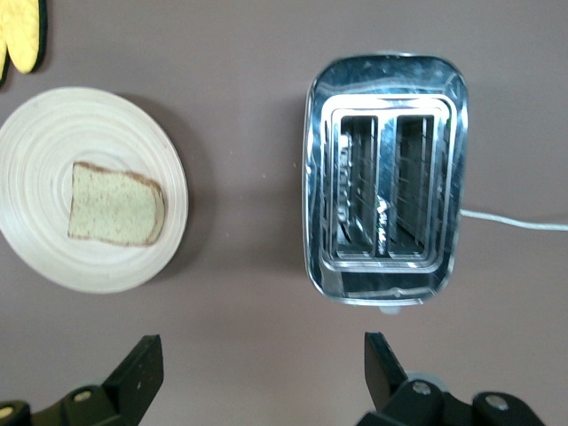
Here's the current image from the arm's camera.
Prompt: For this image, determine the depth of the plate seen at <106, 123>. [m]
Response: It's roughly 0.491 m from the lens.

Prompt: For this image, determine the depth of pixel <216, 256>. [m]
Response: It's roughly 0.547 m from the lens.

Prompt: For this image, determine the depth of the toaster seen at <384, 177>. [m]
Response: It's roughly 0.332 m from the lens.

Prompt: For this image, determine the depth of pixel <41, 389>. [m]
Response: It's roughly 0.610 m from the lens.

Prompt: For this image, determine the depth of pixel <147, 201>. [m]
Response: It's roughly 0.498 m from the lens.

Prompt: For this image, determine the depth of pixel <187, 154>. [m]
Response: It's roughly 0.520 m from the lens.

